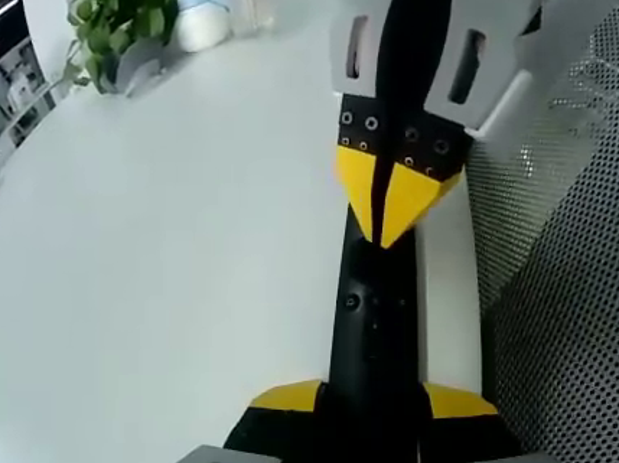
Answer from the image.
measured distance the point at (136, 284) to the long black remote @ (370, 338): 16 cm
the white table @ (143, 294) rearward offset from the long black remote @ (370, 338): 5 cm
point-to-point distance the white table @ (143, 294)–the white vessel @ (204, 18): 53 cm
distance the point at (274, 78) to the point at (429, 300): 31 cm
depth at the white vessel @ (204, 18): 45 cm
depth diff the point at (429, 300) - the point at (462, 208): -3 cm
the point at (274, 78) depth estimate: 33 cm
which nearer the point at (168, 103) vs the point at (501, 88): the point at (501, 88)
